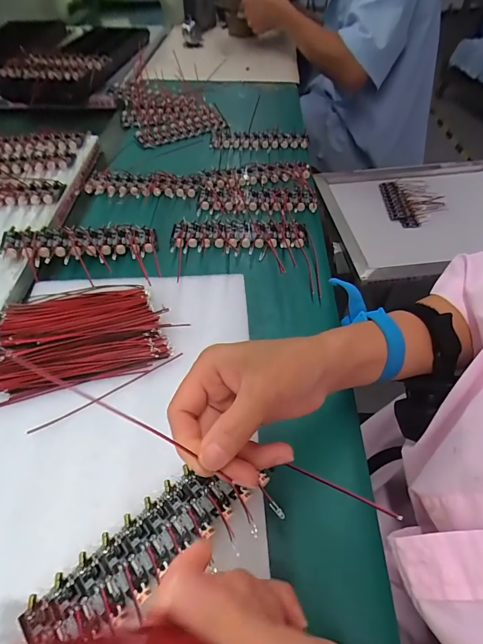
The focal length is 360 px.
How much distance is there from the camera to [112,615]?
0.659 feet

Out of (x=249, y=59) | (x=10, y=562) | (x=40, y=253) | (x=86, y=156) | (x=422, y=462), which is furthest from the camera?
(x=249, y=59)

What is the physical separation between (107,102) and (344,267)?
0.582 m

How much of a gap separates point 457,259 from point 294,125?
0.672 meters

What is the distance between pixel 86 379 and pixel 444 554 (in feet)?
0.890

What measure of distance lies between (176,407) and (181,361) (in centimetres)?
12.1

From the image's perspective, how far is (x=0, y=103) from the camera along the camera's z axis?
0.687 meters

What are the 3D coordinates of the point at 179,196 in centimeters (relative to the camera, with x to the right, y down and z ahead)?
(-8.5, -17.2, 49.2)

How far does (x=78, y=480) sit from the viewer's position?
249 mm

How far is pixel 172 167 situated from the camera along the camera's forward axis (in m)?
0.544

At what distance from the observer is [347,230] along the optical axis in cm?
87.3

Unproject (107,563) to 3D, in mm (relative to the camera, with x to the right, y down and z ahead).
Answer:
(-82, 147, 218)

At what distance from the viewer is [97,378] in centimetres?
30.1

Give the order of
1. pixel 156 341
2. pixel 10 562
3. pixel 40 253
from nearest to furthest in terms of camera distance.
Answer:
pixel 10 562
pixel 156 341
pixel 40 253

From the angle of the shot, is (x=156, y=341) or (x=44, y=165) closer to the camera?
(x=156, y=341)

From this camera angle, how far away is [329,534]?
0.792 feet

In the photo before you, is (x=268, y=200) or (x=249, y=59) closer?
(x=268, y=200)

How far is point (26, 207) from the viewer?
1.499ft

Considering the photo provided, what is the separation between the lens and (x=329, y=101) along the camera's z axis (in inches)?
39.72

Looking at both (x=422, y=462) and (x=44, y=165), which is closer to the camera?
(x=422, y=462)

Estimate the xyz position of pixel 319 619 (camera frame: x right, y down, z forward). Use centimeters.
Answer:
(4.6, 17.7, 21.2)

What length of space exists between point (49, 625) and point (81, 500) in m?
0.064
